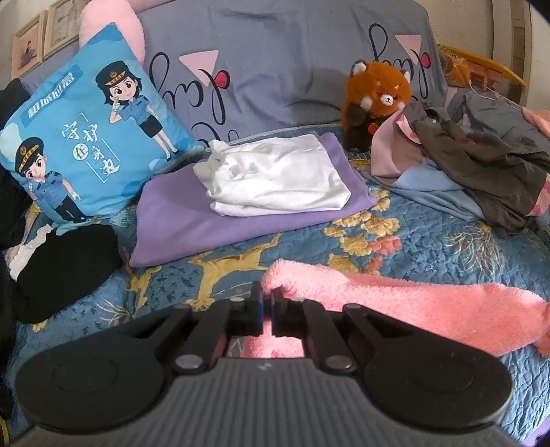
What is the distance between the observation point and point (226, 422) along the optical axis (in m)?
0.039

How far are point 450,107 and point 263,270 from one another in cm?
74.0

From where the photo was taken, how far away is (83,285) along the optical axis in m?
0.349

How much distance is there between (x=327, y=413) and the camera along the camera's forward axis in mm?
41

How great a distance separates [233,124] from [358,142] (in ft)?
1.033

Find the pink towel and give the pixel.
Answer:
(413,306)

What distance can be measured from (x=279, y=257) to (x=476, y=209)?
363 millimetres

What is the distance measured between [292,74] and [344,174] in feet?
1.085

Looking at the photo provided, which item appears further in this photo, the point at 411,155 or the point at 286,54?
the point at 286,54

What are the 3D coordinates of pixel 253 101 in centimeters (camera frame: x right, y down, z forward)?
(-2.7, -31.2, 59.9)

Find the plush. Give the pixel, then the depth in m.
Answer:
(376, 100), 0.458 m

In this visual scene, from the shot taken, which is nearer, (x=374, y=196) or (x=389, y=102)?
(x=374, y=196)

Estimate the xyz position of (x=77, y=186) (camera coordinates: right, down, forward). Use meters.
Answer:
(-0.385, -0.077, 0.419)

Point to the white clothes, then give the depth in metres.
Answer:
[278, 175], 0.390 metres

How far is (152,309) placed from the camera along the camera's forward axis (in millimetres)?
324

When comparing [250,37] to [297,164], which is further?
[250,37]

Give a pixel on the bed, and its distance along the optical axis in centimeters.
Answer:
(430, 248), 32.1 centimeters

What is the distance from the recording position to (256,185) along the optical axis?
14.39 inches

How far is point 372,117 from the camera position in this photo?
19.59 inches

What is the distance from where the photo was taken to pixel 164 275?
36.4cm

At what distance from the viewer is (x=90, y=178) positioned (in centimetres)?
43.0
